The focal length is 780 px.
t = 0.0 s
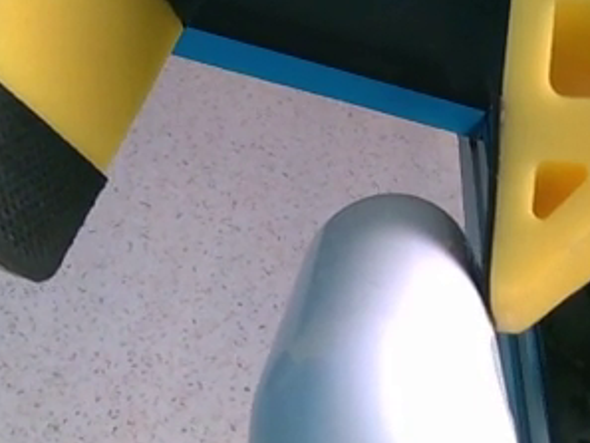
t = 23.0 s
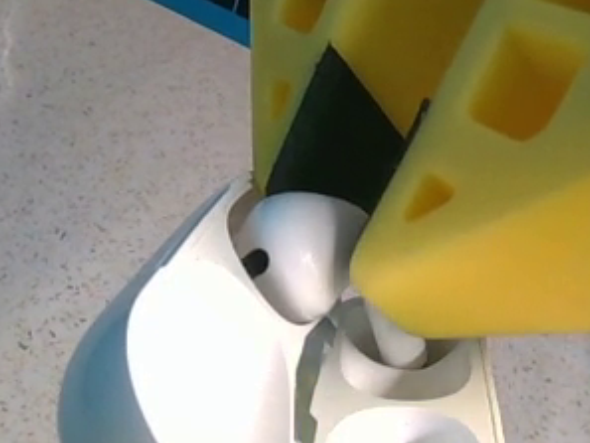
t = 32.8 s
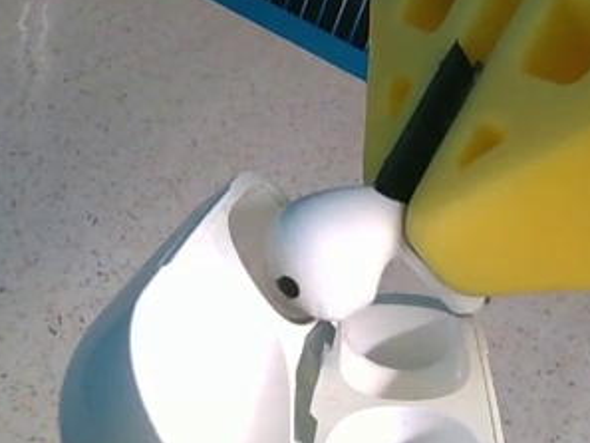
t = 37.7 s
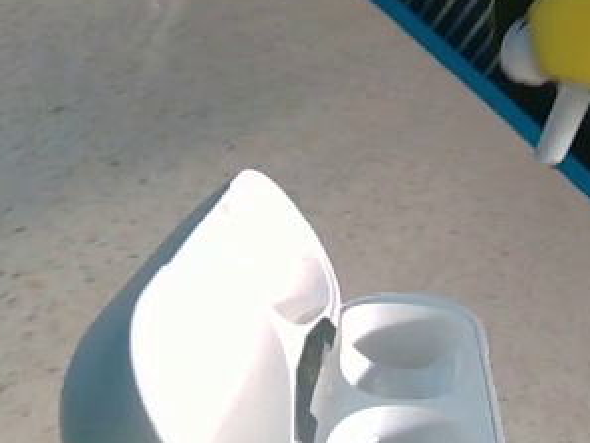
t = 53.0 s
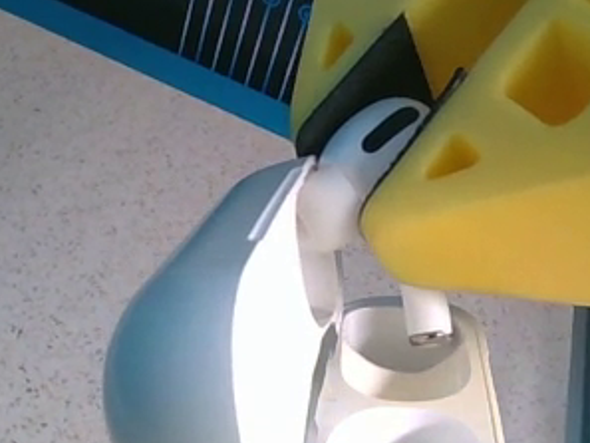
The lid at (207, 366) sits 64 mm from the camera.
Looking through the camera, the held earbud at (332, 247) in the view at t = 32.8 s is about 87 mm away.
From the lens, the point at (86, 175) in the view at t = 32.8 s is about 503 mm away.
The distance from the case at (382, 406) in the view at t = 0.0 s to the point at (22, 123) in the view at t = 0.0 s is 64 mm.
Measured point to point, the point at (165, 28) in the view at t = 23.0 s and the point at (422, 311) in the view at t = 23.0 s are 656 mm apart.
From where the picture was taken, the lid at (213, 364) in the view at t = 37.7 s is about 66 mm away.
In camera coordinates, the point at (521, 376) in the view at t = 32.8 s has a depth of 475 mm.
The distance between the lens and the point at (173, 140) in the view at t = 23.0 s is 577 mm.
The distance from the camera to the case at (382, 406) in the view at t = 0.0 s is 59 mm.
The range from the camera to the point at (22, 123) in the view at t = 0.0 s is 101 mm.
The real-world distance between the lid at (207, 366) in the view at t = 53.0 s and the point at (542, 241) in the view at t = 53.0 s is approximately 40 mm.
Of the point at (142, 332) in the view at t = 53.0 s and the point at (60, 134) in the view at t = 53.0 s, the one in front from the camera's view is the point at (142, 332) in the view at t = 53.0 s.
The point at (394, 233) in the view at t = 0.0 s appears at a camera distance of 82 mm.
